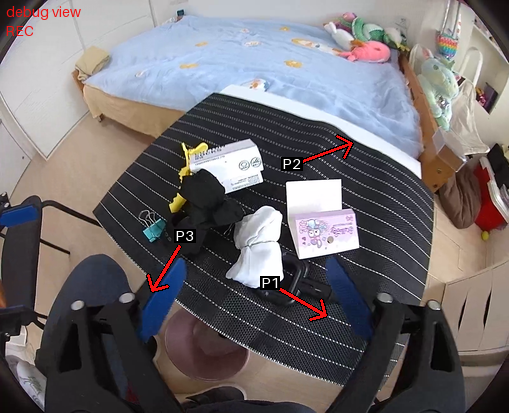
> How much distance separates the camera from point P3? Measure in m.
0.075 m.
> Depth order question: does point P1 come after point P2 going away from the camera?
No.
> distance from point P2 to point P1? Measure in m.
0.230 m.
